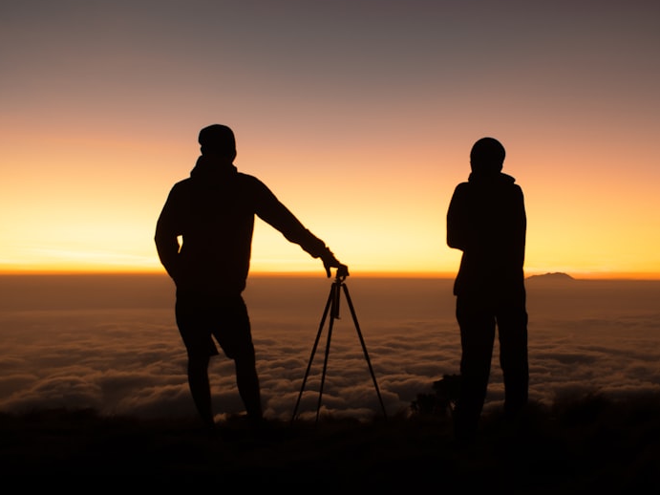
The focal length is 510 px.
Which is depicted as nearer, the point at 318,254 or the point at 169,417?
the point at 318,254

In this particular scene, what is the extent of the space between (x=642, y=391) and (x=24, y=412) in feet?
23.3

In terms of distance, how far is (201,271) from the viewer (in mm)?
4482

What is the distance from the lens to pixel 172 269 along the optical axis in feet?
14.9

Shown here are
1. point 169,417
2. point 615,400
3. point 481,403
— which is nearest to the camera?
point 481,403

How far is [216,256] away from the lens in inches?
177

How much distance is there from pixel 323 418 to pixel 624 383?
8189 centimetres

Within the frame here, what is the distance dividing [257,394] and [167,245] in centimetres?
158

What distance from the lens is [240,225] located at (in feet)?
15.0

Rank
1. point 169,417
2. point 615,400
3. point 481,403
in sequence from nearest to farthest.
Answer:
point 481,403, point 615,400, point 169,417

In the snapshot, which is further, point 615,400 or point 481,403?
point 615,400

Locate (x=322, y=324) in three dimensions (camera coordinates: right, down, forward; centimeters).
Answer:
(-8, 81, 537)

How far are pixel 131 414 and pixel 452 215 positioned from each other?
4.57 metres

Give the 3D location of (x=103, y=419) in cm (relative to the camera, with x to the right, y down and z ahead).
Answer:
(-241, 183, 557)

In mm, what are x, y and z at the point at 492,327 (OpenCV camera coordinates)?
(1417, 696, 4336)

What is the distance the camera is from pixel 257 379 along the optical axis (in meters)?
4.83

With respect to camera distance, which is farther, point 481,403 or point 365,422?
point 365,422

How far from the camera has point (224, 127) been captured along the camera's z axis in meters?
4.67

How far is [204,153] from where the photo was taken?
4.64 meters

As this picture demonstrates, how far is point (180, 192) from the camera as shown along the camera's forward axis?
4.59m

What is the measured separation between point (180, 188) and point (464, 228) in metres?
2.54

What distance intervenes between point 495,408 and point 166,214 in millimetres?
3652

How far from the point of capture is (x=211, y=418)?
14.9 ft
